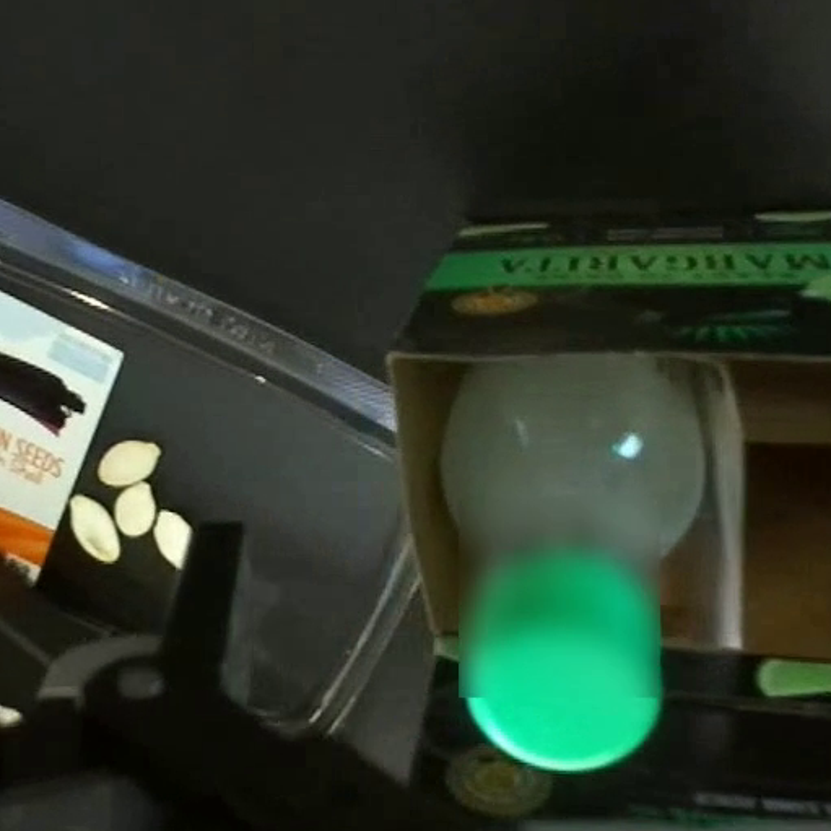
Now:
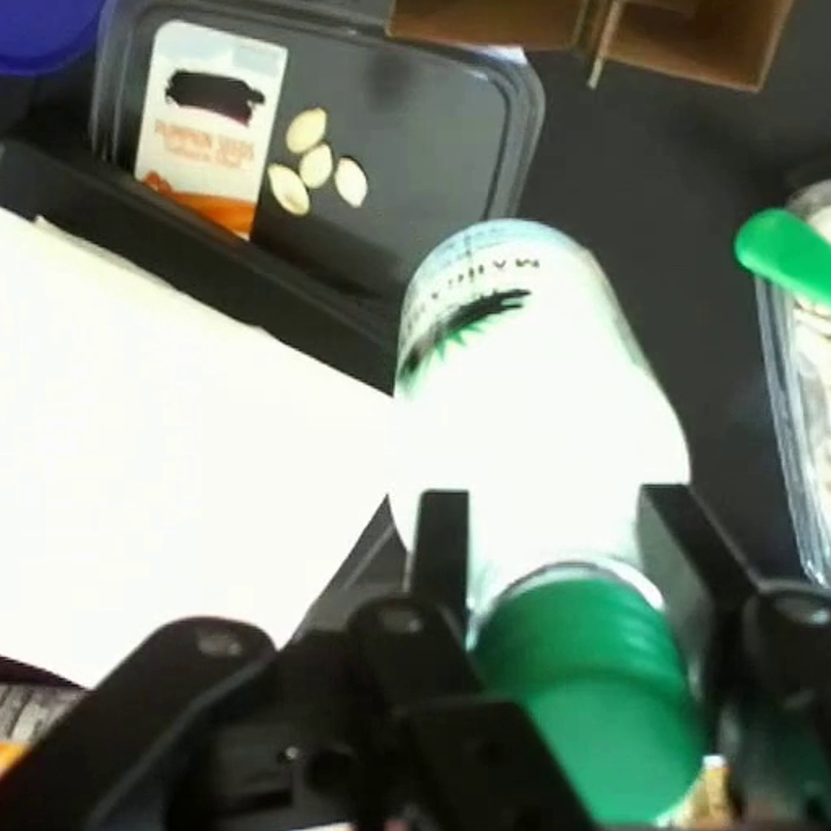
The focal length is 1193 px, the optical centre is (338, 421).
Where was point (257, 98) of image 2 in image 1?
[75, 404]
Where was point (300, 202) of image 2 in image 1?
[107, 548]
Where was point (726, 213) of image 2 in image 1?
hidden
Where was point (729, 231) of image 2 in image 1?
hidden
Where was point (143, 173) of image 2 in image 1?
out of view
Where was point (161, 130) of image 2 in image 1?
out of view
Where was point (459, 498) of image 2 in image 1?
moved
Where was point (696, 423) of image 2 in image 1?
out of view
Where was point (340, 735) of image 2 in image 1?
on the gripper
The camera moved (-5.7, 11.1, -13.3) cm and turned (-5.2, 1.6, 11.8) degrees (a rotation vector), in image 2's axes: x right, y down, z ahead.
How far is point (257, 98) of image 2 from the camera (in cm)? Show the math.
Same point in image 1: (75, 404)
Lens distortion: small
With the camera's turn undone = (75, 404) rotated by (5.2, -1.6, -11.8) degrees = (30, 354)
Parallax in y = 354 − 98 = 256 px
Pixels from centre = 354 − 421 = -67 px
Depth = (focal length × move down − pixels from centre × move ahead) ÷ parallax = (1193 × 11.1 − (-67) × (-13.3)) ÷ 256 = (13242.3 − 891.1) ÷ 256 = 12351.2 ÷ 256 = 48.2 cm
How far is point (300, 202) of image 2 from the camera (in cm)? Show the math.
Same point in image 1: (107, 548)
Lens distortion: small
With the camera's turn undone = (107, 548) rotated by (5.2, -1.6, -11.8) degrees = (94, 488)
Parallax in y = 488 − 202 = 286 px
Pixels from centre = 488 − 421 = 67 px
Depth = (focal length × move down − pixels from centre × move ahead) ÷ parallax = (1193 × 11.1 − 67 × (-13.3)) ÷ 286 = (13242.3 − (-891.1)) ÷ 286 = 14133.4 ÷ 286 = 49.4 cm
